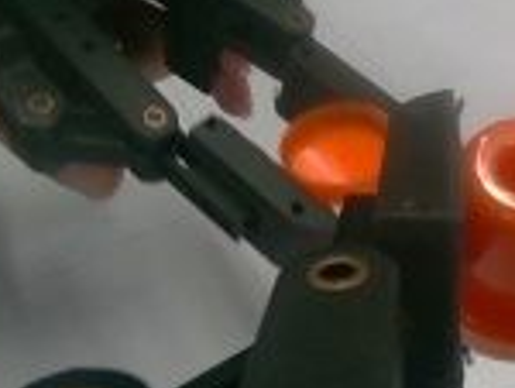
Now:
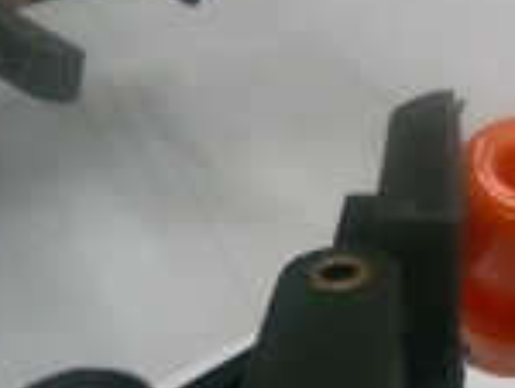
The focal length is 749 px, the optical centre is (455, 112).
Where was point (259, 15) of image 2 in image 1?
hidden
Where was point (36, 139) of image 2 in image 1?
hidden
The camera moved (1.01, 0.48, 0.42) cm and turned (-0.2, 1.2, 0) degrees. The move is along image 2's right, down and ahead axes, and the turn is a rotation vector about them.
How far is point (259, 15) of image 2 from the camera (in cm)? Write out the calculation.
Match in image 1: hidden, so can't triangulate
Estimated depth ~ 42.9 cm
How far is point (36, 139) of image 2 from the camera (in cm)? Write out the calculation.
Match in image 1: hidden, so can't triangulate
Estimated depth ~ 34.6 cm
